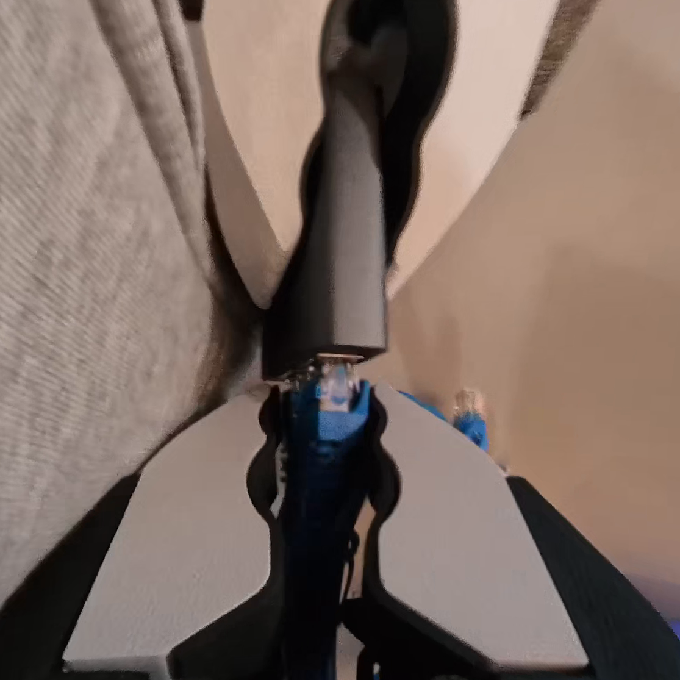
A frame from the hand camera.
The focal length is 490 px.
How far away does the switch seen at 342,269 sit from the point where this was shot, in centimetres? The depth is 10.7 centimetres.
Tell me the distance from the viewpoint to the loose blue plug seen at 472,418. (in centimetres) It's roughly 20.9 centimetres from the lens.
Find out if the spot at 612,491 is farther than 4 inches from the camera yep
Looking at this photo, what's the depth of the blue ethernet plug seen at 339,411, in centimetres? 10.9 centimetres or so.
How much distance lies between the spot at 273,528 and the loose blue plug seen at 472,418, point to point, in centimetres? Approximately 14.8 centimetres.
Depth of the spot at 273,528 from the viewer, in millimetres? It's roughly 78 millimetres from the lens.
